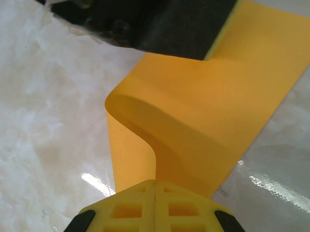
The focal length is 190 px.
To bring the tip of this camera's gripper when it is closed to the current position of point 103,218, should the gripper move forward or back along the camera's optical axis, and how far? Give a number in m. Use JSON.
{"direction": "back", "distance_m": 0.034}

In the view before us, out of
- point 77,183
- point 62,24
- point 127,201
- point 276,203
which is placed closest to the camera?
point 127,201

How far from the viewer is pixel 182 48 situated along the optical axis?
0.076m

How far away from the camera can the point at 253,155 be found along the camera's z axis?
11.5 centimetres

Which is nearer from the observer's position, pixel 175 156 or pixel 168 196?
pixel 168 196

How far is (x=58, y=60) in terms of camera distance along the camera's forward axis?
0.538ft

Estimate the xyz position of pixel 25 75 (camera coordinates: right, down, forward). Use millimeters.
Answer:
(-118, -39, 172)

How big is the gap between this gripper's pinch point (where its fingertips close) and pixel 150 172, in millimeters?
36

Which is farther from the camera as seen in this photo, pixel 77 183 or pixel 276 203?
pixel 77 183

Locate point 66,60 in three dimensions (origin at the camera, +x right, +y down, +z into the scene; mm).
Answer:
(-76, -50, 162)

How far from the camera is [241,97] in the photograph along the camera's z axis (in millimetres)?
121

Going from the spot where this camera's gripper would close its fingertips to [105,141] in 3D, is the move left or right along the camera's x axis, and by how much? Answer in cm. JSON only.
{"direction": "left", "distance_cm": 3.8}

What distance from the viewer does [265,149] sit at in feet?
0.373

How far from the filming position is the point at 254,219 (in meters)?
0.110

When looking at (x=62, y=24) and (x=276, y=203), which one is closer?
(x=276, y=203)

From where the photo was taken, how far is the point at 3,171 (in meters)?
0.163

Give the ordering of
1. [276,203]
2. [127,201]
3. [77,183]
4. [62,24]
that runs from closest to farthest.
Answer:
[127,201]
[276,203]
[77,183]
[62,24]

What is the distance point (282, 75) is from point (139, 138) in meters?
0.100

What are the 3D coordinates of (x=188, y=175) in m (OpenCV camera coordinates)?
(0.021, 0.037, 0.123)

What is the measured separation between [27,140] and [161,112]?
119 millimetres

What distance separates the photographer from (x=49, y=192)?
14.8 centimetres

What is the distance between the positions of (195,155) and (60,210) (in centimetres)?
11.1

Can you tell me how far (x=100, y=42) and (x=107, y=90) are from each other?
4.2cm

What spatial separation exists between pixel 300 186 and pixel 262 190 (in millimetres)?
20

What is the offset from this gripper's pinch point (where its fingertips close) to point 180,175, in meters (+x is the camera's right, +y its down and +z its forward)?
(0.016, 0.002, 0.031)

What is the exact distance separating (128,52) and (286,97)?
112mm

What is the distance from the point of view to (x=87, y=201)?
0.139m
